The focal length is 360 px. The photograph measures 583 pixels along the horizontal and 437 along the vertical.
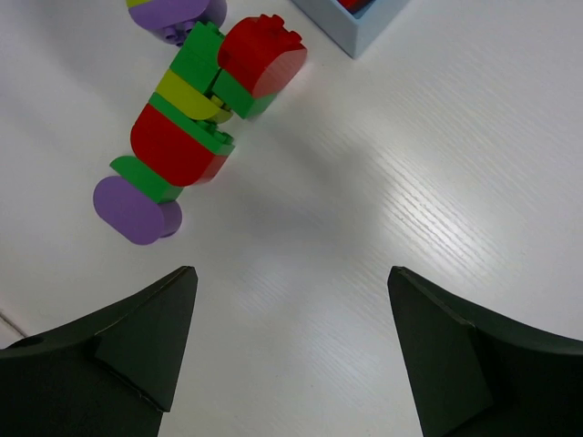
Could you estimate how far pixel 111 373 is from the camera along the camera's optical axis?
81 mm

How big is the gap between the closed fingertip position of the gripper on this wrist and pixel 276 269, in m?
0.149

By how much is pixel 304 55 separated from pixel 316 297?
0.185 m

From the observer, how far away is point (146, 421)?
99 millimetres

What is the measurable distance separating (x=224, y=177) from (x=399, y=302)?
0.196 meters

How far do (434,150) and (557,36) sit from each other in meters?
0.109

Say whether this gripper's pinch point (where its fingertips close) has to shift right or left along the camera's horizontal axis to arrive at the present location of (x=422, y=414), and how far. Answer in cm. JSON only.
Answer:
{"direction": "right", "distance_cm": 4.2}

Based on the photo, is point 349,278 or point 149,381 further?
point 349,278

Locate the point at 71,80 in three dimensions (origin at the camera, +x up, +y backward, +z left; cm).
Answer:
(11.9, -29.6, 18.9)

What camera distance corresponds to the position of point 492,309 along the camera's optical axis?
277 mm

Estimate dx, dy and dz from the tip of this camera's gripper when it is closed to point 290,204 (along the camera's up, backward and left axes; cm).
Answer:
(3.6, -13.8, 0.4)

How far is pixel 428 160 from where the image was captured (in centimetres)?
26.7

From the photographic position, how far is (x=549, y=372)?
56 mm

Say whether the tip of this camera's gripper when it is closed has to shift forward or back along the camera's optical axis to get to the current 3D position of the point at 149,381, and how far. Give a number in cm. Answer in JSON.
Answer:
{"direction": "back", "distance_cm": 4.8}

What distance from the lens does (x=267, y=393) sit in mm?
316

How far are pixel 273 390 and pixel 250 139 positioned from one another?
0.216 metres

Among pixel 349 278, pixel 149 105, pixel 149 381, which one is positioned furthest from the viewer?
pixel 349 278

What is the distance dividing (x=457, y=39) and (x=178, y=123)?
208 mm

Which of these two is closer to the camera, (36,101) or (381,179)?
(381,179)

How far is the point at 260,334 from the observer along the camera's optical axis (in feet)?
1.010

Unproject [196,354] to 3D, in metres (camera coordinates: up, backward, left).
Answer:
(-0.118, -0.320, 0.091)

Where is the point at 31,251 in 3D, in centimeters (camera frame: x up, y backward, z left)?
(-2.7, -32.7, 24.6)

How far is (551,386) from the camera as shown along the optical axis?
0.183 feet

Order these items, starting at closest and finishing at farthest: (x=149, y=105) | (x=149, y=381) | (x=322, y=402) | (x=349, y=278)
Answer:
(x=149, y=381)
(x=149, y=105)
(x=349, y=278)
(x=322, y=402)

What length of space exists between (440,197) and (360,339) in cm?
13.1

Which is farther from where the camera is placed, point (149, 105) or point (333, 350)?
point (333, 350)

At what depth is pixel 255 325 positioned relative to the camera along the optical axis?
0.307m
